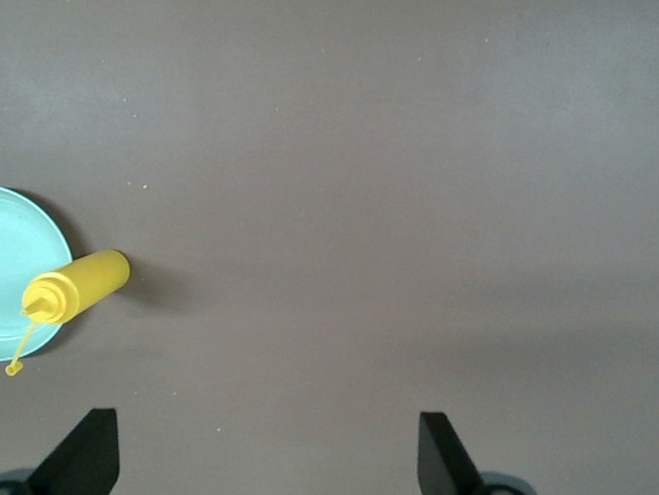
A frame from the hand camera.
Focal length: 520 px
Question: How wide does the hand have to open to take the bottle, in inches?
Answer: Roughly 1.6 inches.

